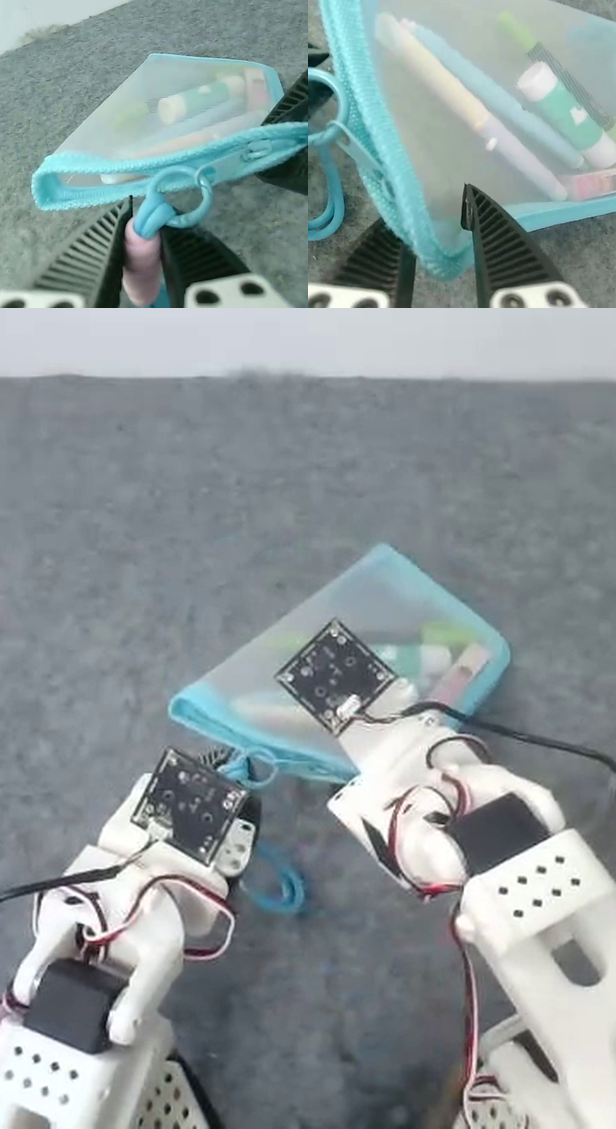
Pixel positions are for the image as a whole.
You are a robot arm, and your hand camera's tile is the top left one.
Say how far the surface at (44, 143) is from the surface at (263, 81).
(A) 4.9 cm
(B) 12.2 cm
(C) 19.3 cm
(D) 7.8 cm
C
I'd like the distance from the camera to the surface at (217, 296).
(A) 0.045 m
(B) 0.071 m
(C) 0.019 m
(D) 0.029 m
B
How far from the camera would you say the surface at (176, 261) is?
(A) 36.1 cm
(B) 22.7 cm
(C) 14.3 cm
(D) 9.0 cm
D
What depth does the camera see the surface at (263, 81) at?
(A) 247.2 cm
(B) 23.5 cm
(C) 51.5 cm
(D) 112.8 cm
B
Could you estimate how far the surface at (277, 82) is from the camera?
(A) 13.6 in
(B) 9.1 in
B
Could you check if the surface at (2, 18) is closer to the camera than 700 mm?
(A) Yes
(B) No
A
